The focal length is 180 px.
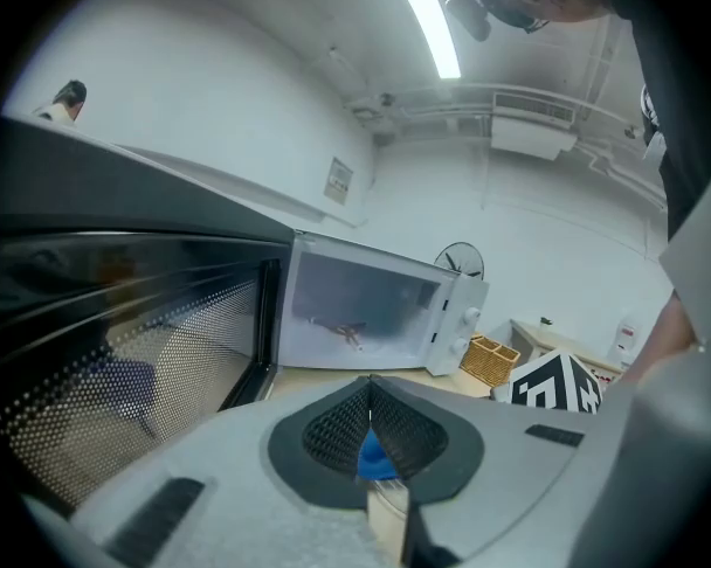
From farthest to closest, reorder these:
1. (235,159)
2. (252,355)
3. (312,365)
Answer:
(235,159)
(312,365)
(252,355)

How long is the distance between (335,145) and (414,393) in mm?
2702

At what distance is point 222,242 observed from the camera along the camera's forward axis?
8.6cm

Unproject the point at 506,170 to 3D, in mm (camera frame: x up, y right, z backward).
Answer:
(1516, 1954, -1626)

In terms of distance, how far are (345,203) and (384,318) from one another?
237.4cm

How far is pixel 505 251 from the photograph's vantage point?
172.2 cm

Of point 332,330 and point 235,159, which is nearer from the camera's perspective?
point 332,330

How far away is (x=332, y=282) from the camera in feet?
1.731

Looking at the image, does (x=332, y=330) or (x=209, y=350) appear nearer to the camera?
(x=209, y=350)

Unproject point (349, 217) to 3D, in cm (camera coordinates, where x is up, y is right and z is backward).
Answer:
(102.8, -10.3, -265.6)

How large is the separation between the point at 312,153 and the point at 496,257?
99.75 inches

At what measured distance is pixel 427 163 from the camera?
222.8cm

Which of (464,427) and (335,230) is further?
(335,230)

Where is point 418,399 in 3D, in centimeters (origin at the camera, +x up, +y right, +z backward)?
(-5.4, 2.9, -7.1)

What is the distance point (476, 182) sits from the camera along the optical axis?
1.875m

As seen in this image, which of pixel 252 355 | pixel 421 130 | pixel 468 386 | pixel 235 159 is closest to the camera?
pixel 252 355

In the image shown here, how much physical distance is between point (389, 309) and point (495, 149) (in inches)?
113.38

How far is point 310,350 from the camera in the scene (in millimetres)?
325

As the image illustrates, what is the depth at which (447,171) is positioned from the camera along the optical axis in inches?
81.90

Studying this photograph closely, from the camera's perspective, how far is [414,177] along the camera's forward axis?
235.0 cm

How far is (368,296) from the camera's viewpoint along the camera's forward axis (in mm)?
531

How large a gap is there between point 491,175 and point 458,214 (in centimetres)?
72.2

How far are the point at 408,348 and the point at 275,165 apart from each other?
79.83 inches
